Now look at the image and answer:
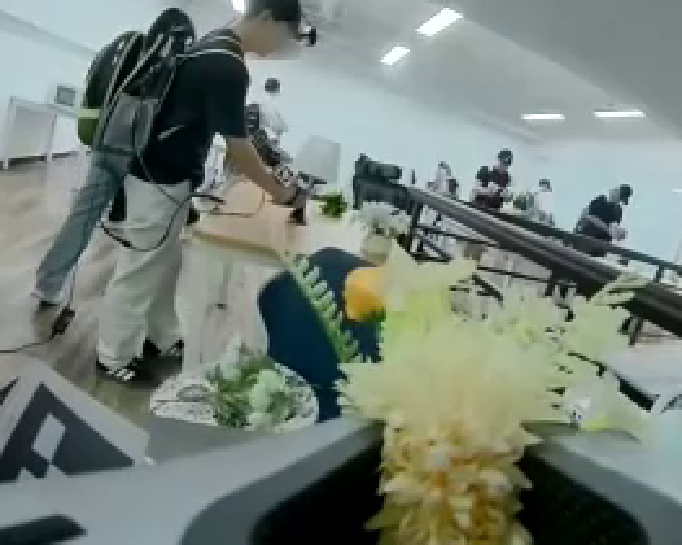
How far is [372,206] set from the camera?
4.835 feet

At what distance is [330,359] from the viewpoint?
1.10 meters

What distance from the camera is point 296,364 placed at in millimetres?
1143

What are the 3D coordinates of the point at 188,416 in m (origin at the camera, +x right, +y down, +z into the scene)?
(-0.350, 0.322, 0.887)

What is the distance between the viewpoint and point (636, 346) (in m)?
3.16

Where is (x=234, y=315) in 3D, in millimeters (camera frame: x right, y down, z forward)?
(-646, 262, 2454)

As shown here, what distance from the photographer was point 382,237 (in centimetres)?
148.7

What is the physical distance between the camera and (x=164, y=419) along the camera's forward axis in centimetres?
45.7

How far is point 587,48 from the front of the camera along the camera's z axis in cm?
199.5

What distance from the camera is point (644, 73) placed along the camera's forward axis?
2062 mm

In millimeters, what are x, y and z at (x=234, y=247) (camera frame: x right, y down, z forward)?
(-328, -72, 1236)

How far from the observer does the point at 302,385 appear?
43.57 inches
